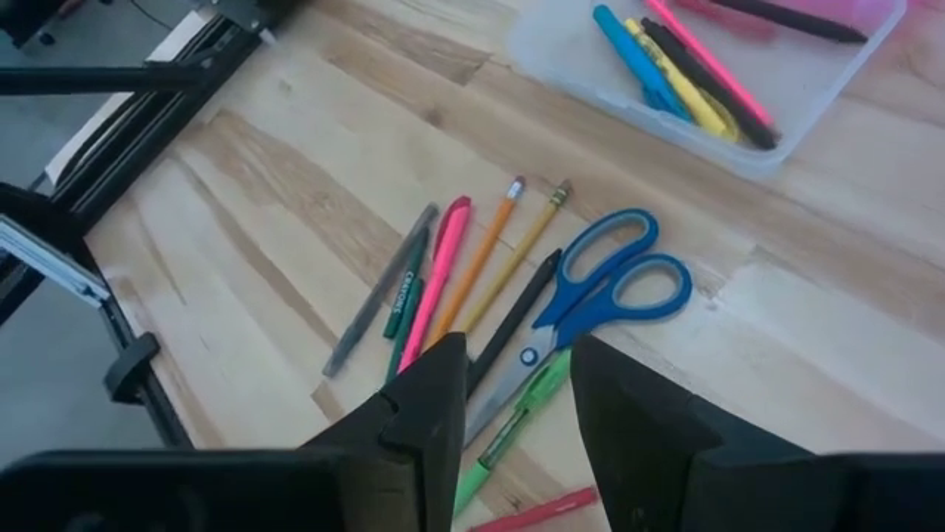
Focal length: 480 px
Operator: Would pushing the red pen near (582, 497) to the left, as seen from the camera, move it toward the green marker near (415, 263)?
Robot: yes
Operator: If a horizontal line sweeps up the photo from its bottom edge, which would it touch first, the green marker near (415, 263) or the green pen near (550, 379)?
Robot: the green pen
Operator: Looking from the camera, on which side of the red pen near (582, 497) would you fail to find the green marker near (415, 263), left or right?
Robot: right
